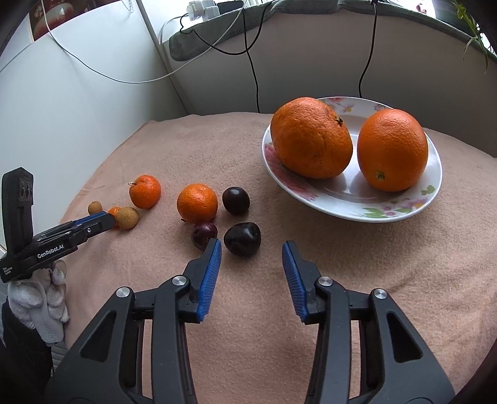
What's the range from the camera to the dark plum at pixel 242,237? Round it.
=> 13 cm
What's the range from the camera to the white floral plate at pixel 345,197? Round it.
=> 14 cm
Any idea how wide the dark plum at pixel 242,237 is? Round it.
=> 3 cm
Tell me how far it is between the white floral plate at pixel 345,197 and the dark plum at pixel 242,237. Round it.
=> 9 cm
